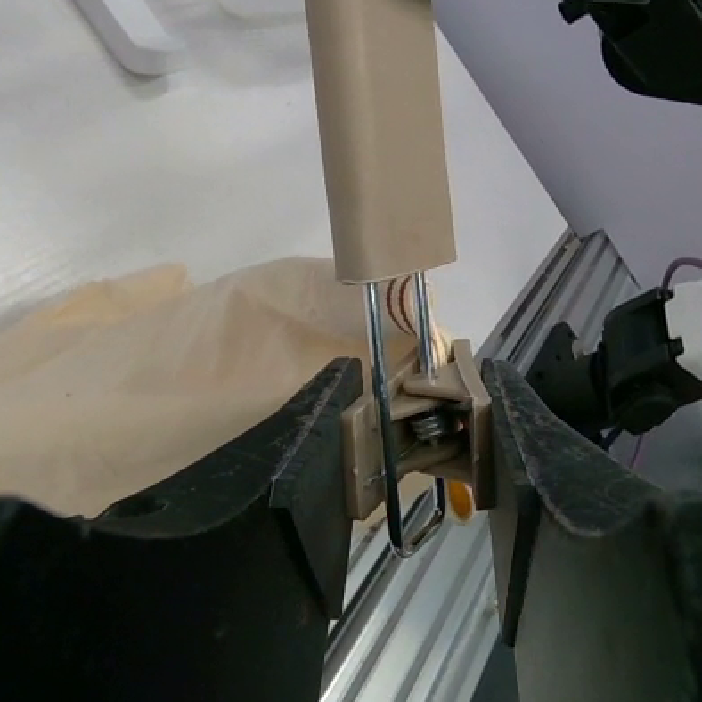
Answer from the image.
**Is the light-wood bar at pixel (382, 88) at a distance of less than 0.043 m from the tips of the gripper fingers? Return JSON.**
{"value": false}

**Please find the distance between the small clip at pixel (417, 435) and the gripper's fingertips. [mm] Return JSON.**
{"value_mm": 21}

